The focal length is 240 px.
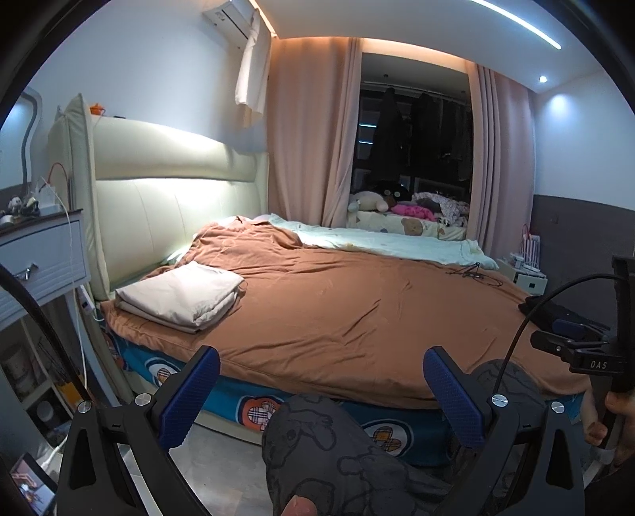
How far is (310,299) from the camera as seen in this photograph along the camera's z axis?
2.499 ft

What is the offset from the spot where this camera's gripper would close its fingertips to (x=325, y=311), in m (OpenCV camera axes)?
(0.018, 0.072, 0.556)

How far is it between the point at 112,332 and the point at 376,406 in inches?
27.51

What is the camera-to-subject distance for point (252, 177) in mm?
1830

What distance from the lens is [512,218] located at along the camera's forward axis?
5.399 ft

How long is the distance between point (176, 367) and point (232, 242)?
64.8 cm

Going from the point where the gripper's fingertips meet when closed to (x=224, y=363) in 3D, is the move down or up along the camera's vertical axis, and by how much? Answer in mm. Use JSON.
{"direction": "down", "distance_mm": 147}

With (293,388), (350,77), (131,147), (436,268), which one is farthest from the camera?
(350,77)

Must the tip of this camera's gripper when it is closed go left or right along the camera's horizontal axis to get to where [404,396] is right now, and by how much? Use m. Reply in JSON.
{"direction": "right", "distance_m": 0.161}

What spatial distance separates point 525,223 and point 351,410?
7.572ft

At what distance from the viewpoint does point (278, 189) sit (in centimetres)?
199.2

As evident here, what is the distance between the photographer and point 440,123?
188.3 centimetres

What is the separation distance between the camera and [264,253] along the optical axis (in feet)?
3.469

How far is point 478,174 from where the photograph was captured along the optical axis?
5.312 feet

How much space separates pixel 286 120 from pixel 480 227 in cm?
191.3

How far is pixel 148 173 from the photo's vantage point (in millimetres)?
789

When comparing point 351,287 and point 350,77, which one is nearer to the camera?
point 351,287

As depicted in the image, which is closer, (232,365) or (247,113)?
(232,365)

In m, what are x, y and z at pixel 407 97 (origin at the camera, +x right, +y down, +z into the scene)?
(0.990, -1.974, 2.085)

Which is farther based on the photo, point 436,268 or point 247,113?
point 247,113

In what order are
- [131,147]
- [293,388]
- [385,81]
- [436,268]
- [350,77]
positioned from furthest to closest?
[385,81]
[350,77]
[436,268]
[131,147]
[293,388]

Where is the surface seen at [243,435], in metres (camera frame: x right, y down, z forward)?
(-0.214, 0.456, 0.553)

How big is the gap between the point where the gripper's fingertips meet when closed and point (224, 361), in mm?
394

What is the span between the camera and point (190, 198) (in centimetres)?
104.4

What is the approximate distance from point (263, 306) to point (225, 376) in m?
0.256

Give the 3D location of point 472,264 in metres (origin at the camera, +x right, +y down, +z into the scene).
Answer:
(0.962, -0.059, 1.312)

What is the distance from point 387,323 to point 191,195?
1.063m
